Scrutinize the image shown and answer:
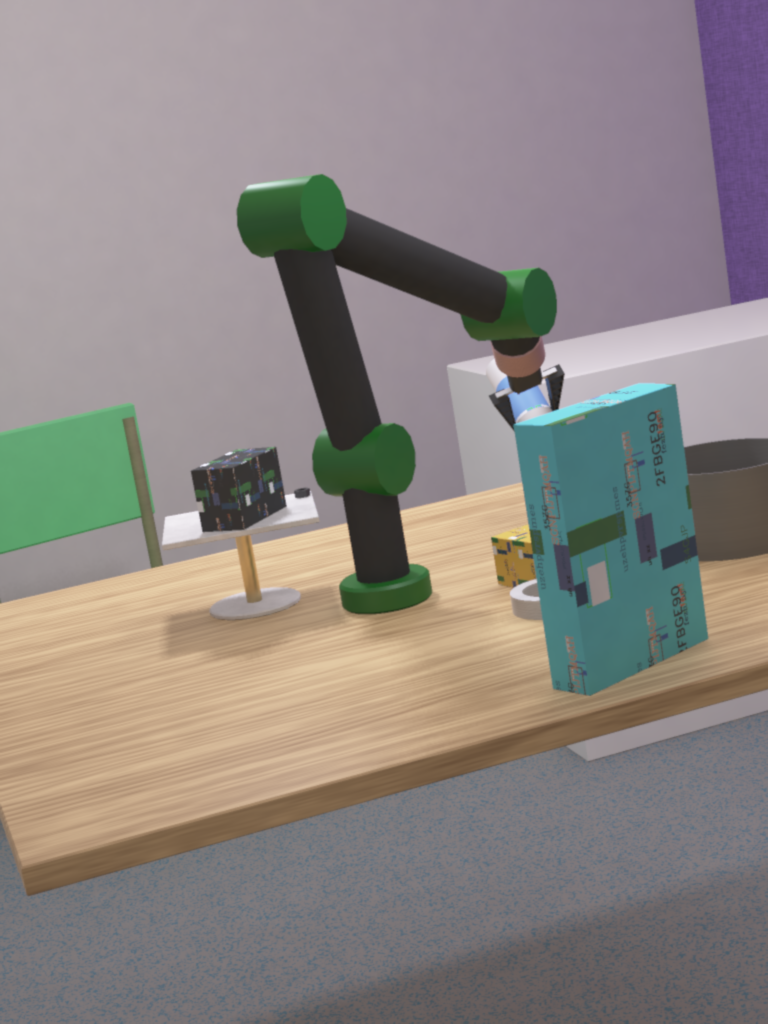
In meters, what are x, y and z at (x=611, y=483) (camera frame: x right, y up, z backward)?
(0.235, 0.029, -1.821)

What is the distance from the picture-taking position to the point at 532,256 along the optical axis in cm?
532.0

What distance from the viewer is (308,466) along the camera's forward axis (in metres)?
5.044

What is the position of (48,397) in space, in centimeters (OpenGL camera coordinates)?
(-88.6, 30.2, -465.9)

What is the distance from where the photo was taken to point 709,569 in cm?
220.9

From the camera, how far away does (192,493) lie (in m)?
4.884

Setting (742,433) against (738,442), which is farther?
(742,433)

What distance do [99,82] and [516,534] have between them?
277.7cm

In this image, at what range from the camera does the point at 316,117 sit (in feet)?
16.184

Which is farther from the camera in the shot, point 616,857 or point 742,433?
point 742,433

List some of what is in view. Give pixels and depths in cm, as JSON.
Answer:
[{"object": "box", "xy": [612, 535], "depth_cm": 182.7}]

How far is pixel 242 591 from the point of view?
97.97 inches

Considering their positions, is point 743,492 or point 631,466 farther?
point 743,492

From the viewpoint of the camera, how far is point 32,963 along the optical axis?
3187mm

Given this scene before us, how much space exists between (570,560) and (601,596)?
0.062 m

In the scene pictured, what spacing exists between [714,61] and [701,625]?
3924 mm

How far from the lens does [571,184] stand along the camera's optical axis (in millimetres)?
5356

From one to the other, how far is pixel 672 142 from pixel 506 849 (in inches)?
114.22
